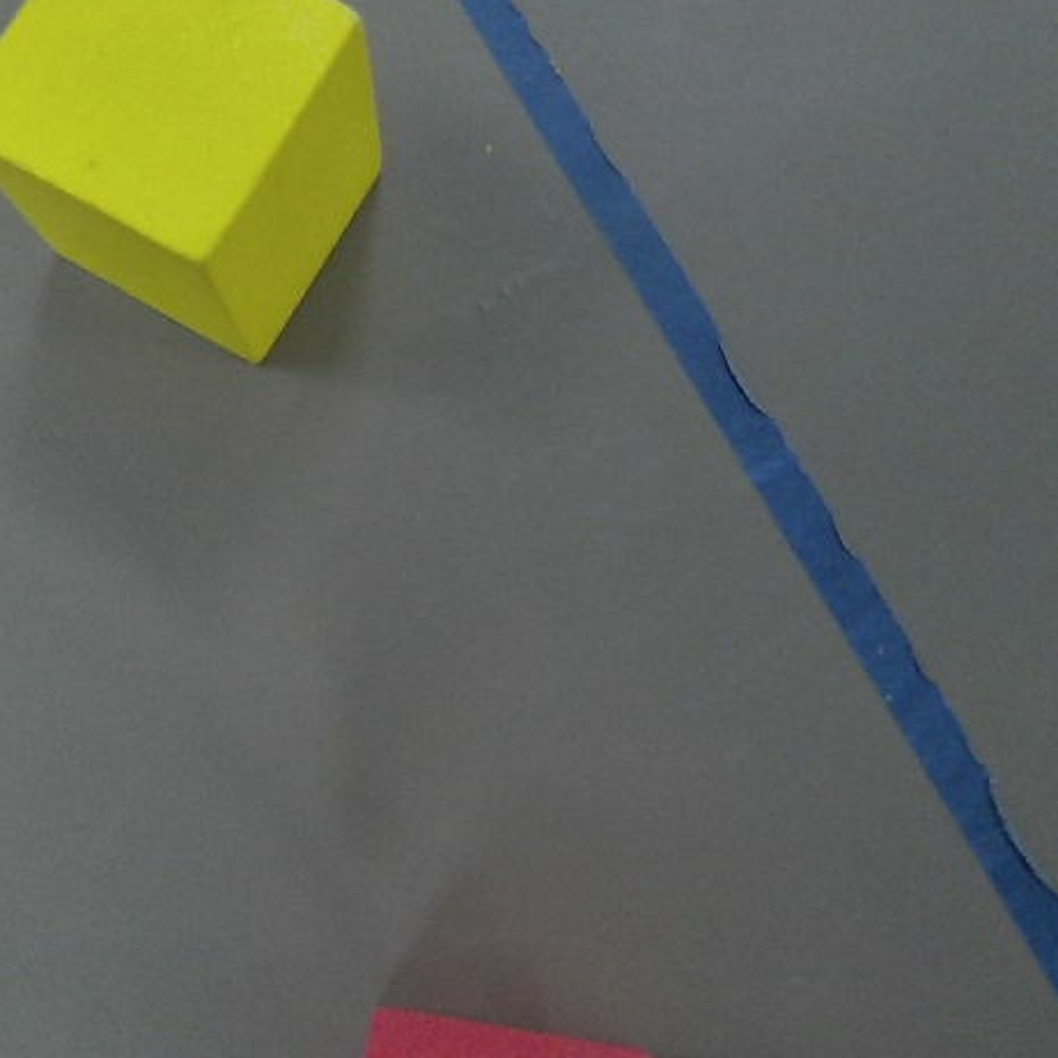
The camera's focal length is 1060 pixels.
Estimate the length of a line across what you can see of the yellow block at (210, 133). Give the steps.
Physical size ≈ 6.8 cm
Edge pixels: (17, 16), (350, 219)
Size in the image = √((350 − 17)² + (219 − 16)²) = 390 px
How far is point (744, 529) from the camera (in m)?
0.204
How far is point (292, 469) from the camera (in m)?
0.210
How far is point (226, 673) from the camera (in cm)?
20.4
